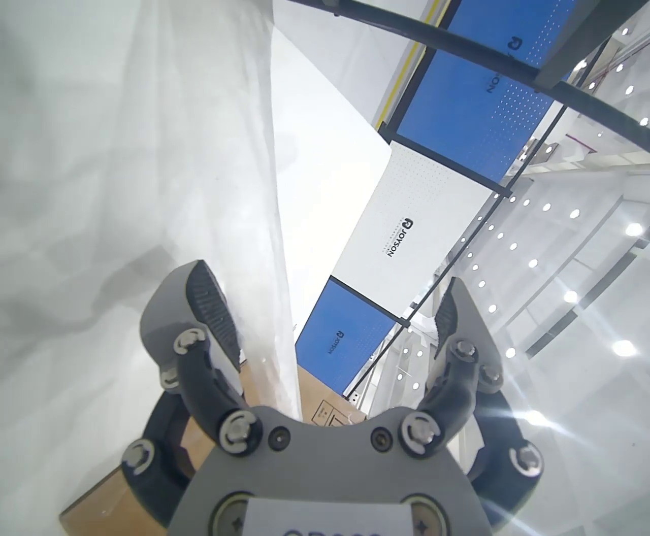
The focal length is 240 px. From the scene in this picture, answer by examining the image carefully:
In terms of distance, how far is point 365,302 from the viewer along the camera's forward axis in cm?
273.9

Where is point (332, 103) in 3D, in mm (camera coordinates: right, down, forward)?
(2, -121, 174)

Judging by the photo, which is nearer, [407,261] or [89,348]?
[89,348]

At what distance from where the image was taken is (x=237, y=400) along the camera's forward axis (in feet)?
0.24

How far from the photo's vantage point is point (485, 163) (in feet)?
6.21

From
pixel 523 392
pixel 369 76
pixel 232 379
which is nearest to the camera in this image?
pixel 232 379

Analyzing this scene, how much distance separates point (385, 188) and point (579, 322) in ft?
14.50

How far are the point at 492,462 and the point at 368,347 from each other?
2993 millimetres

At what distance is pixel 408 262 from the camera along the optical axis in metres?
2.41

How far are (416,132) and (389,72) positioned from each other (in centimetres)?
55.7

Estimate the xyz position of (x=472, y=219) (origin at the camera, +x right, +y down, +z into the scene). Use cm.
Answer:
(122.3, -42.2, 205.7)

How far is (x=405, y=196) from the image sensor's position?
2238 millimetres

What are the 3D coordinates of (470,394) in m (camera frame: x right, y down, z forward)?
(0.041, 0.037, 0.070)

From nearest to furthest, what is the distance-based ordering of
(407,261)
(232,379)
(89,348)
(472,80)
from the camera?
(232,379)
(89,348)
(472,80)
(407,261)

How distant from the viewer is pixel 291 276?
0.29 metres

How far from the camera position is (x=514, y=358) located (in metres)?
5.08

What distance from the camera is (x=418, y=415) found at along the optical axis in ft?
0.20

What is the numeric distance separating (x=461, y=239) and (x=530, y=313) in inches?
171.70

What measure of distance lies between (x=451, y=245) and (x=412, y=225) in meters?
0.39

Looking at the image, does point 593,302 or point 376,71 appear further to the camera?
point 593,302

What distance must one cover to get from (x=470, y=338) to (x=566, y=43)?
33.3 cm

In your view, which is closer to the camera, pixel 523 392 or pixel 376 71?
pixel 376 71

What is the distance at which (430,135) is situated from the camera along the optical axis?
199.6cm
